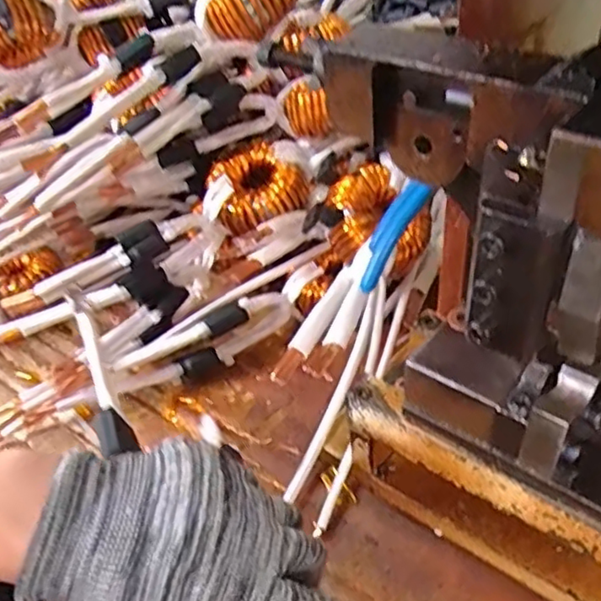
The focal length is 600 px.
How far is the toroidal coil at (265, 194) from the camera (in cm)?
49.0
